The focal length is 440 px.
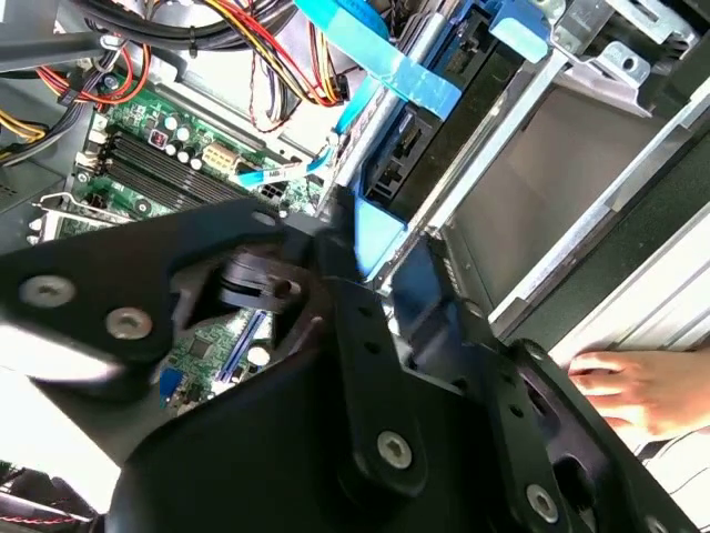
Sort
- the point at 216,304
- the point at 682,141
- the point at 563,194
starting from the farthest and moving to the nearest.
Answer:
the point at 563,194
the point at 682,141
the point at 216,304

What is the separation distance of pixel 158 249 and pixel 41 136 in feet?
0.857

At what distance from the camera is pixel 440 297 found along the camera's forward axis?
12.3 cm

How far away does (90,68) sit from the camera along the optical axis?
0.266 metres

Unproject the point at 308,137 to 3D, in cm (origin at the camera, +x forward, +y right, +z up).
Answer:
(30.1, -3.0, 8.7)

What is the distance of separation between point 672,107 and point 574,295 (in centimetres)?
6.8

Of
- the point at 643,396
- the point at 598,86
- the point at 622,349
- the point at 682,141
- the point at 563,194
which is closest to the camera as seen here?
the point at 682,141

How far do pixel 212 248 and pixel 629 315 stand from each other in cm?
39.4

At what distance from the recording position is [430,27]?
143mm

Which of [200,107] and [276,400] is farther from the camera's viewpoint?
[200,107]

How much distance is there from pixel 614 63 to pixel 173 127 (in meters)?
0.248

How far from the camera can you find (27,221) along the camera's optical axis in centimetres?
29.5

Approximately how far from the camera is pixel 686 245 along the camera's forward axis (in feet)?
1.115

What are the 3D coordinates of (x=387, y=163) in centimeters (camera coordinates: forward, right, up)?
(15.8, 1.2, 3.6)

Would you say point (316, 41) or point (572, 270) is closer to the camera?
point (572, 270)

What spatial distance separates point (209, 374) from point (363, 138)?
31.4 cm

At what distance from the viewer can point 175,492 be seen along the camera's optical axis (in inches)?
2.06

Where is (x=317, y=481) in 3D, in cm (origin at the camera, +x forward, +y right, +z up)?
(6.1, -0.5, -3.0)

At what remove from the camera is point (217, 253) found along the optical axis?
0.302ft

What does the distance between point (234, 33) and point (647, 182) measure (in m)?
0.200

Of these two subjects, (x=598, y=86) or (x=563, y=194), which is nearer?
(x=598, y=86)

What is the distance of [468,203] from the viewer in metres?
0.313

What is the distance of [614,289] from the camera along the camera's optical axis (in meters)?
0.159
